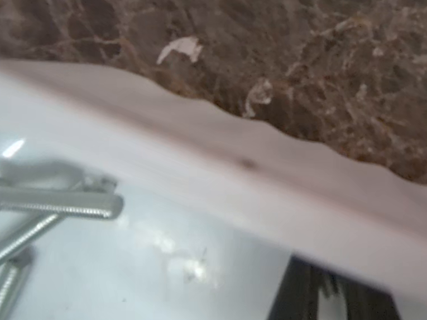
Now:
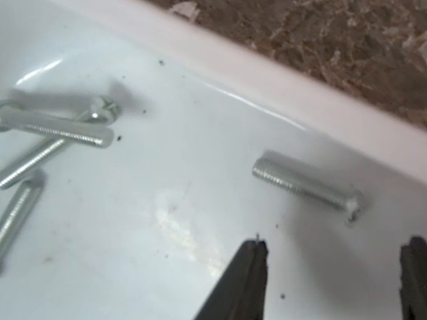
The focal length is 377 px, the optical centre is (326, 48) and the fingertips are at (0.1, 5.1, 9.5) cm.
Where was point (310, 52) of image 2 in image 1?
[332, 88]
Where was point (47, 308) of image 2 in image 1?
out of view
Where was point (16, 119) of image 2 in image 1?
[3, 198]
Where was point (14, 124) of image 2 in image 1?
[1, 205]
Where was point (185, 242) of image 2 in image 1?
[207, 316]
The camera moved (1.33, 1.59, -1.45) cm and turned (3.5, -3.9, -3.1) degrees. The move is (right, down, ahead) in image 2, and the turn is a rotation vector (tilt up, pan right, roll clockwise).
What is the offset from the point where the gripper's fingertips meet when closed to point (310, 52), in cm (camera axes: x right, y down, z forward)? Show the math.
In image 1: (332, 88)
Lens distortion: small
Without the rotation = (332, 88) rotated by (-3.5, 3.9, 3.1) degrees = (355, 113)
Disparity in y = 113 - 52 = 61 px
Pixels from centre = 113 - 48 = 65 px
Depth = (focal length * move down - pixels from centre * move ahead) / disparity = (377 * 1.59 - 65 * (-1.45)) / 61 = (599.43 - (-94.25)) / 61 = 693.68 / 61 = 11.4 cm
Right of the camera = (x - centre x) * depth / focal length = (310 - 326) * 11.4 / 377 = -0.5 cm
Down from the camera = (y - centre y) * depth / focal length = (52 - 48) * 11.4 / 377 = 0.1 cm
From the fingertips = (right, down, depth) - fingertips = (-0.5, 0.1, 11.4) - (0.1, 5.1, 9.5) = (-0.6, -5.0, 1.9) cm
Between the fingers? no
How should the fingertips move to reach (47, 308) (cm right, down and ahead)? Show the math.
In image 1: out of view, so can't triangulate
Depth by eye: about 11.7 cm
Right of the camera: about -8.7 cm
Down from the camera: about 7.5 cm
From the fingertips = (right, down, depth) - fingertips = (-8.7, 7.5, 11.7) - (0.1, 5.1, 9.5) = (-8.8, 2.4, 2.2) cm
Between the fingers? no
